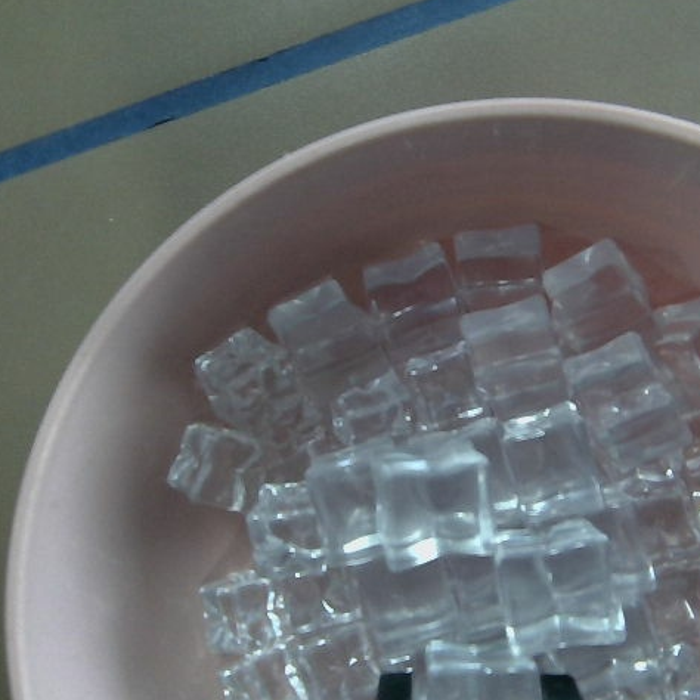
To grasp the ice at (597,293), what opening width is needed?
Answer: 2.4 cm.
